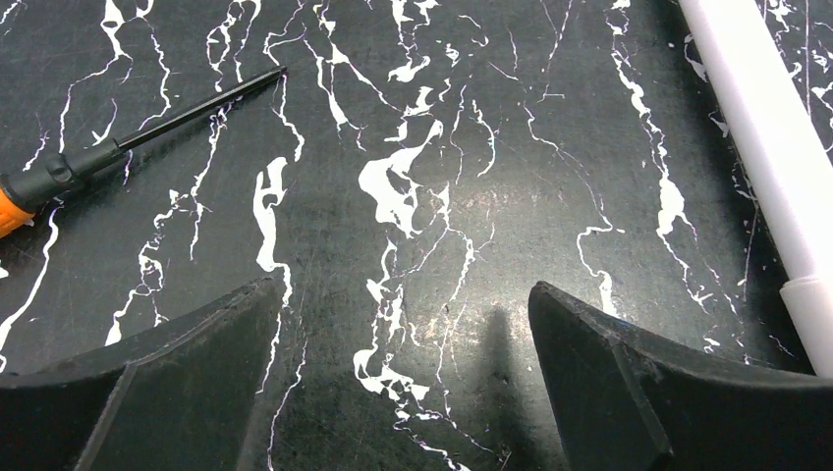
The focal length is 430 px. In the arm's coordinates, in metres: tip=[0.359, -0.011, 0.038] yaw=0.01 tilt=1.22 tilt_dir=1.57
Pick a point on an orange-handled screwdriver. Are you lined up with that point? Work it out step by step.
Orange-handled screwdriver: at (59, 172)
Going straight down, the gripper lands at: (401, 303)
Gap right in the image ~ -0.139 m
Gap up in the image ~ 0.049 m
Image right, in the arm's axes = (cos(yaw), sin(yaw)) = (cos(0.01), sin(0.01)) = (1.000, 0.010)
Image up, in the arm's axes = (-sin(yaw), cos(yaw)) = (-0.010, 1.000)
Move = gap right * image right + gap up * image up = -0.139 * (1.000, 0.010) + 0.049 * (-0.010, 1.000) = (-0.139, 0.048) m
Goal = tip + move = (0.359, -0.011) + (-0.139, 0.048) = (0.220, 0.037) m
Length of the move = sqrt((-0.139)**2 + 0.048**2) = 0.147 m
Lined up (within 0.02 m)? 0.147 >= 0.02, so no
